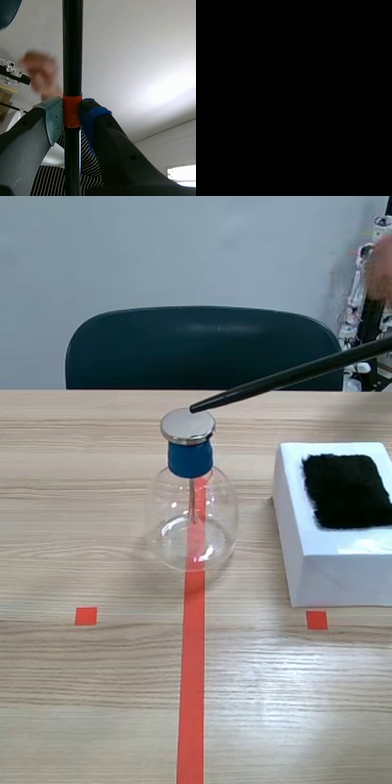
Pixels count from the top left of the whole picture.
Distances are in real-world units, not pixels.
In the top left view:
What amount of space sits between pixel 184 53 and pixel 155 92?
0.500m

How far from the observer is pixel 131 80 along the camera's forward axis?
1.627 m

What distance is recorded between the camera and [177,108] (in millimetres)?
1851

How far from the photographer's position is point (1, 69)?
1.528 m

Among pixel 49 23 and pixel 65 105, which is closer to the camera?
pixel 65 105

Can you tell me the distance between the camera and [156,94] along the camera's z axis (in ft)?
5.685

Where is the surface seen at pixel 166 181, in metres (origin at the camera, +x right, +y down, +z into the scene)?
(0.023, 0.027, 0.056)

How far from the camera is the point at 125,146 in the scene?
72 mm

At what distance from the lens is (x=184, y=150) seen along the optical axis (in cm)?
179.4

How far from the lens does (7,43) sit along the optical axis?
140.7cm

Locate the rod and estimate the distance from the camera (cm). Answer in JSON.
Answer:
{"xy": [73, 61], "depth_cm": 10.8}

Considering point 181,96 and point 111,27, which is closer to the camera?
point 111,27

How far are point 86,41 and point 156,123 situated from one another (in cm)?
143.4

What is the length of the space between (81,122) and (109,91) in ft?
5.564

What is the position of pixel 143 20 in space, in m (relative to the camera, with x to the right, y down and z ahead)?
(0.302, -0.522, 1.149)

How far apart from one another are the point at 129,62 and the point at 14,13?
1136 millimetres

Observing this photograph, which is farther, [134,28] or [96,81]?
[96,81]

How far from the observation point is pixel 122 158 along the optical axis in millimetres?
65
